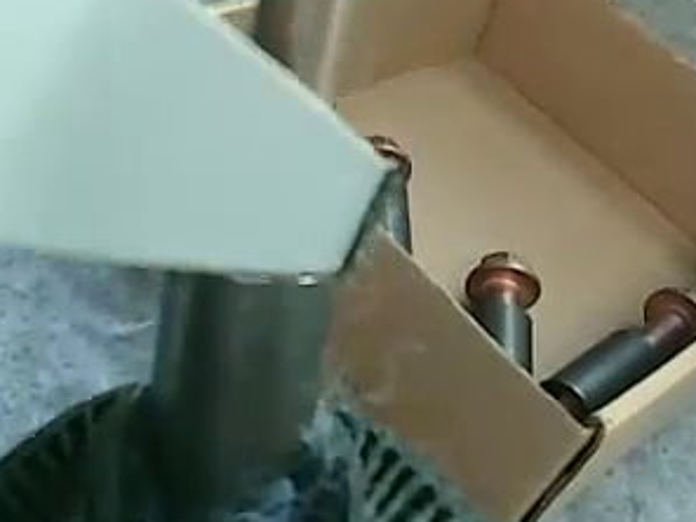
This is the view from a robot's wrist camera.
How far off is the surface at <628, 233> from whoever took this picture? I need it in cm. -> Approx. 34.8 cm.
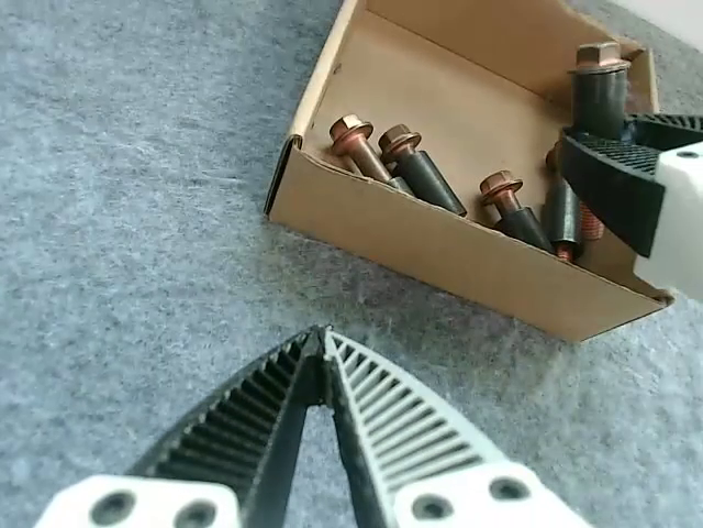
How far off is the surface at <194, 386> from whoever took this picture? I need it in cm. -> Approx. 16.3 cm.
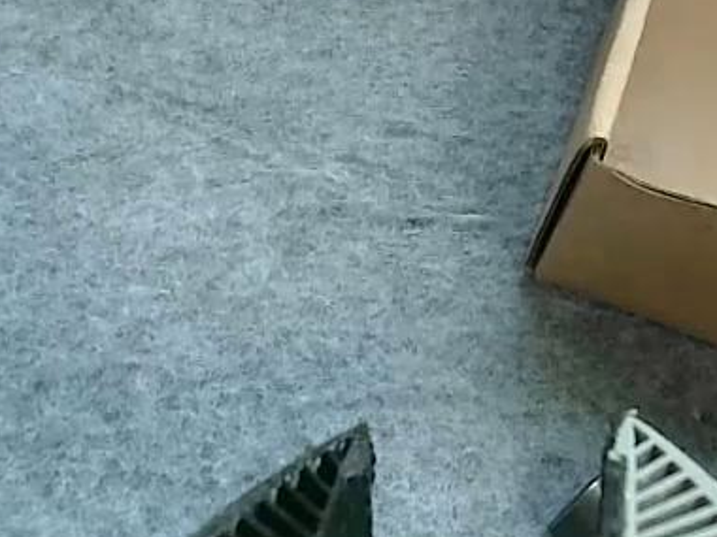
How far off is the surface at <268, 404> from whoever took this picture? I need it in cm. -> Approx. 18.4 cm.
